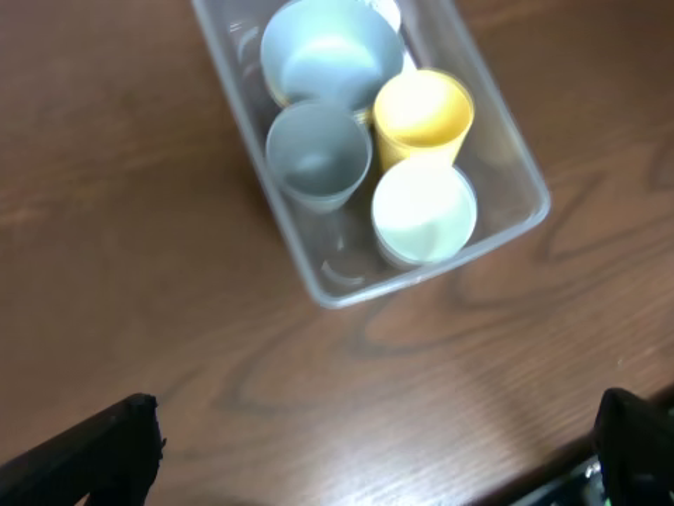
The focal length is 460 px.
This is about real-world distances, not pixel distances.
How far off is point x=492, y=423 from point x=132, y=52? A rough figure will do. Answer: about 48 centimetres
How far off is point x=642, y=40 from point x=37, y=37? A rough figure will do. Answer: about 61 centimetres
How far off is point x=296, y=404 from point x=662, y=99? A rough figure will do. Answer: about 47 centimetres
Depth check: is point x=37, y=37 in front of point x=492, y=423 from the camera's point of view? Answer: no
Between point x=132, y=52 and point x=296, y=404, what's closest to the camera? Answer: point x=296, y=404
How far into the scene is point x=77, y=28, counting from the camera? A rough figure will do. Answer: about 46 centimetres
